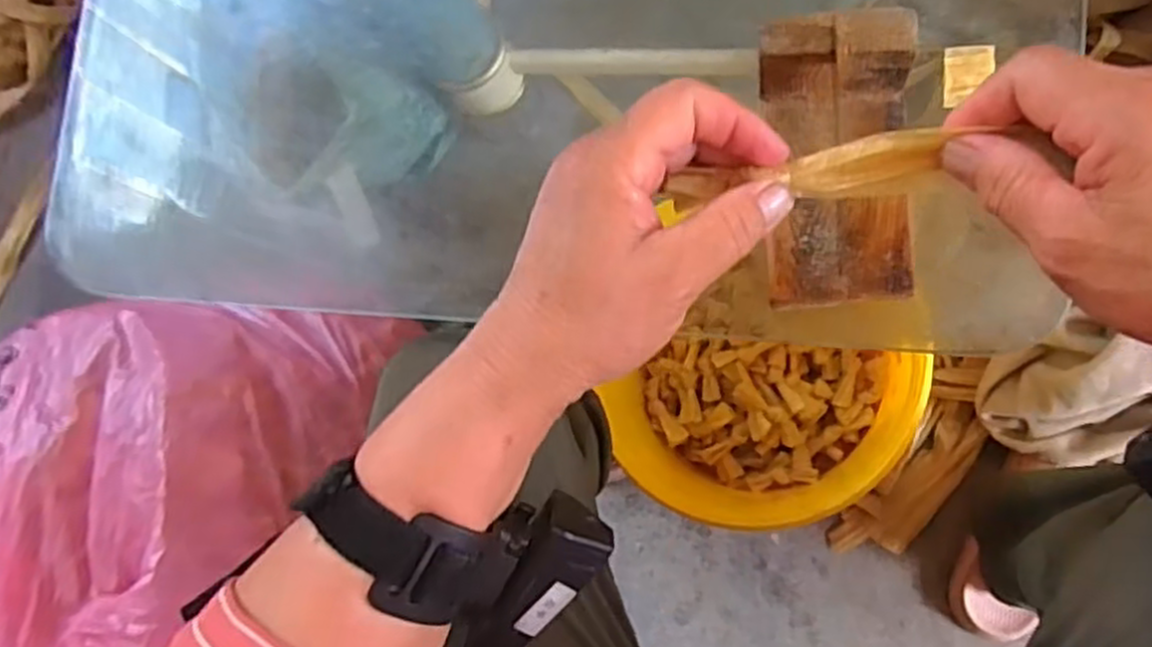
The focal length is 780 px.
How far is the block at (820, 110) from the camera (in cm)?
31.9
